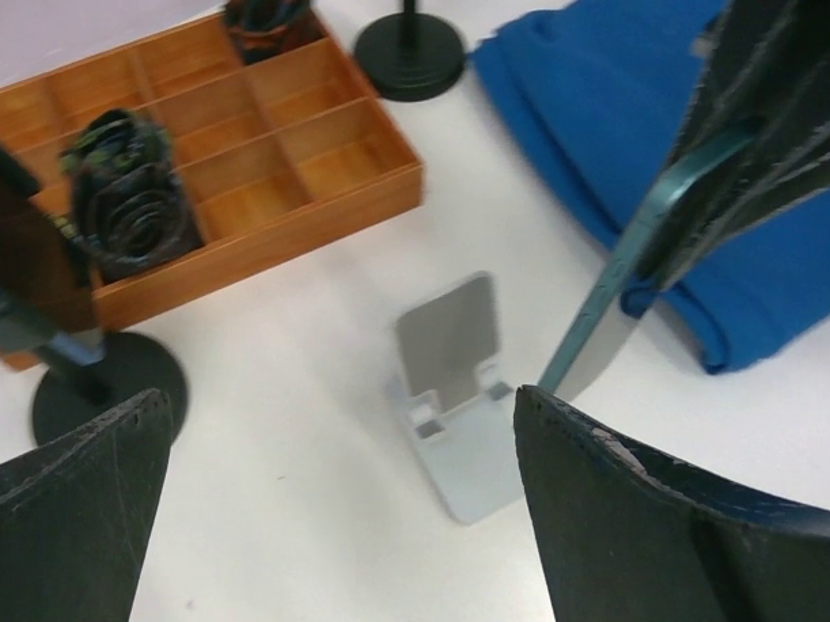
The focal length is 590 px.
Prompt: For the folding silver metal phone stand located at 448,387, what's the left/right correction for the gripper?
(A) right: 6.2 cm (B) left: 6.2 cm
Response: A

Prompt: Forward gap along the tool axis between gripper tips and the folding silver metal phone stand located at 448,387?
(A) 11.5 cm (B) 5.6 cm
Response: A

